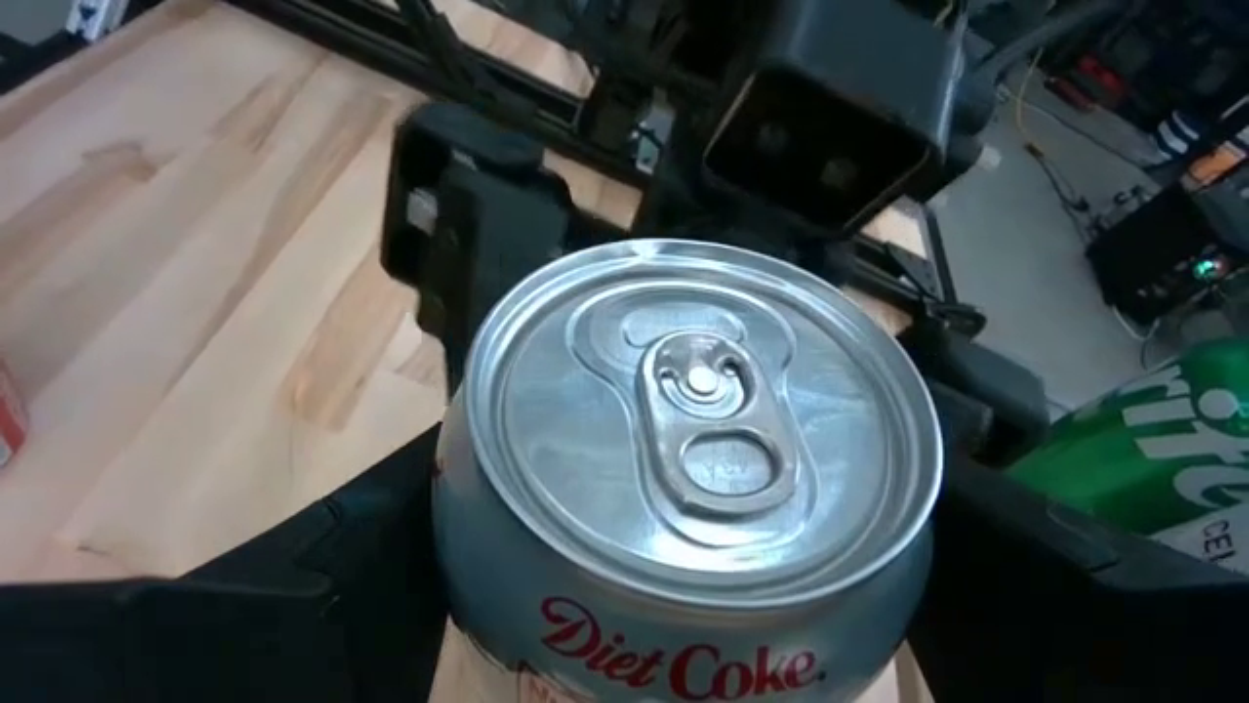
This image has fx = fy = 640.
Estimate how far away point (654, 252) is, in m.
0.083
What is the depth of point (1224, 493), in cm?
23.2
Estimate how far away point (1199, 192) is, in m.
2.803
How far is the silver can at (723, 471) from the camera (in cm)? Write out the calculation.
Actual span ≈ 5.6 cm
Edge pixels: (440, 471), (939, 471)
Span in pixels = 939 - 440 = 499 px
Depth = focal length * actual span / span in pixels = 640 * 5.6 / 499 = 7.2 cm
